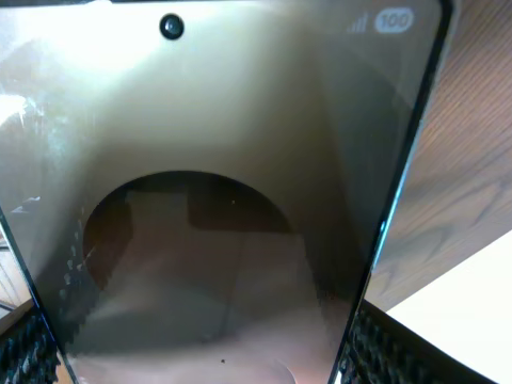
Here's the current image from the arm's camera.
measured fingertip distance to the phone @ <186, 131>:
55 mm
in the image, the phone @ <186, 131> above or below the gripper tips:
above
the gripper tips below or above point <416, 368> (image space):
above
